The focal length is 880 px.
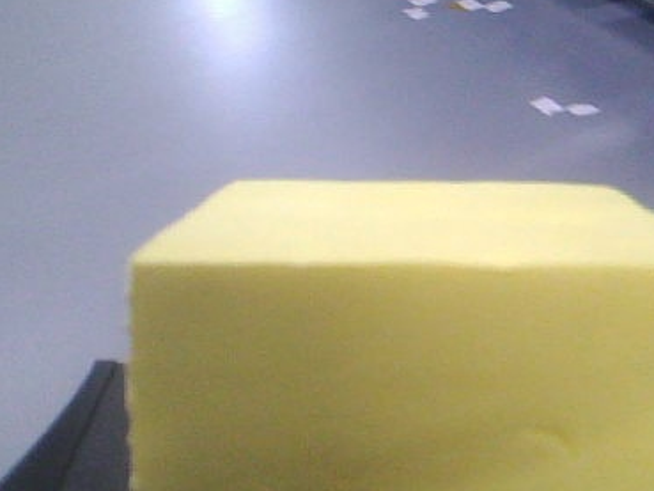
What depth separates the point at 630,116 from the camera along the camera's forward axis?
187.9 centimetres

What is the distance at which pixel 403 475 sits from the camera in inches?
3.34

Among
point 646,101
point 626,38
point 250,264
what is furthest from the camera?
point 626,38

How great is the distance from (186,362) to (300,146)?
1.876 metres

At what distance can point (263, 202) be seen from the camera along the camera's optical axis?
0.330 ft

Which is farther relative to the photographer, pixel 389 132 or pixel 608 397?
pixel 389 132

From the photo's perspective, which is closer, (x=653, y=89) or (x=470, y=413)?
(x=470, y=413)

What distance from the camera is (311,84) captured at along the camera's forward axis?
7.034 ft

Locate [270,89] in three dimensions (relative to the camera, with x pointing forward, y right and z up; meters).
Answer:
(2.143, -0.139, 0.383)

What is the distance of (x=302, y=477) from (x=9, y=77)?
242.1 centimetres

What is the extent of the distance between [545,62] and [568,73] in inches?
3.07

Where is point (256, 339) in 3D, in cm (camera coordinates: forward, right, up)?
(8.1, -0.6, -0.8)

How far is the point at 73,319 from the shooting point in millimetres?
1604

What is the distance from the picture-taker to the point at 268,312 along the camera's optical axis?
0.080 meters

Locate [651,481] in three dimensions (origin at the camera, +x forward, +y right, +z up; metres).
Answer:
(0.084, 0.031, -0.023)

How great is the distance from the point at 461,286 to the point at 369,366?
11mm

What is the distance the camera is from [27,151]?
6.704 feet

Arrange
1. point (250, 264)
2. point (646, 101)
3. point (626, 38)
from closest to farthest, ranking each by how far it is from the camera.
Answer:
point (250, 264) → point (646, 101) → point (626, 38)

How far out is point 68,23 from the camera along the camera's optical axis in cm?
253.7

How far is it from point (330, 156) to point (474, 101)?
1.233ft

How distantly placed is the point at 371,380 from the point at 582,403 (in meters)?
0.020

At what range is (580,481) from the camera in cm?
8.4

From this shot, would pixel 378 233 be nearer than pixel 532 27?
Yes
